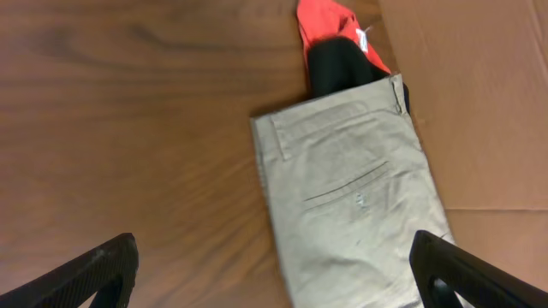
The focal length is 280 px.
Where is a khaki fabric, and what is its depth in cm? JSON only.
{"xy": [353, 199], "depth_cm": 33.0}
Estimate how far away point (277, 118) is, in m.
0.32
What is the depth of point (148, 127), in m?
0.27
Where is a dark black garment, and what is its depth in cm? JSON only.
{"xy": [341, 69], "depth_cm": 35.0}
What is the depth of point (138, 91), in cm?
27.1
